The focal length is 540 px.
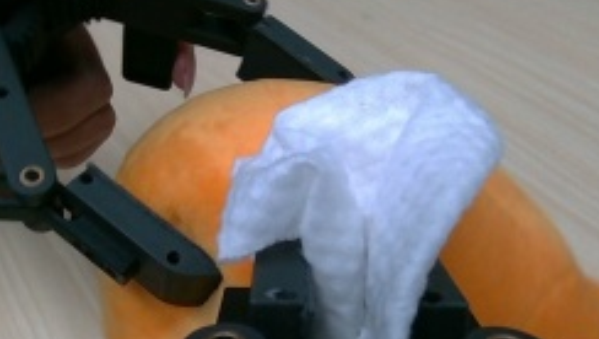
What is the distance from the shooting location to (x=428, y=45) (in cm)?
36.8

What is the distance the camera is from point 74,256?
0.811 ft

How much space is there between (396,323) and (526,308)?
1.36 inches

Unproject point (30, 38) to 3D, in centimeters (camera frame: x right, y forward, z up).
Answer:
(-7.7, 15.3, 3.7)

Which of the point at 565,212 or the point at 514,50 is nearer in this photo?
the point at 565,212

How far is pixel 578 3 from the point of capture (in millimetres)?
402

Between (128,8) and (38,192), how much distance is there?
0.077 metres

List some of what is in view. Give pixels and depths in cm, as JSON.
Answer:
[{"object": "white wipe", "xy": [364, 205], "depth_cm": 8.3}]

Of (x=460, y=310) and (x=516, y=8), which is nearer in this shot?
(x=460, y=310)

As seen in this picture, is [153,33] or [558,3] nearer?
[153,33]

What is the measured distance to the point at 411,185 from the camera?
0.262ft

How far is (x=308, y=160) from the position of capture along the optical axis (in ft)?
0.268

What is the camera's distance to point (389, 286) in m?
0.078

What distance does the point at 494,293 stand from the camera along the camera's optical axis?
9.6cm

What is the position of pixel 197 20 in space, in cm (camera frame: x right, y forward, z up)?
(-3.4, 18.2, 4.9)

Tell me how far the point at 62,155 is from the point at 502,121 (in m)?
0.231

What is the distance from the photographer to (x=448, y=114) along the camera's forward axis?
0.079 meters
